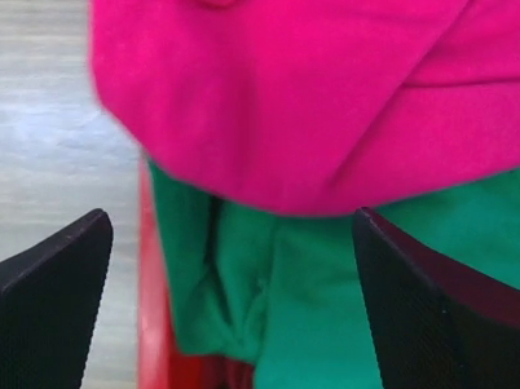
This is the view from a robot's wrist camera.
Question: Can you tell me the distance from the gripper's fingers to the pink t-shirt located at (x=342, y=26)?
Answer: Roughly 8.7 centimetres.

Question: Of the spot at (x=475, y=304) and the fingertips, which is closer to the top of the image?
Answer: The fingertips.

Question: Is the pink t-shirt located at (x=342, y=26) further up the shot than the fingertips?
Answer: Yes.

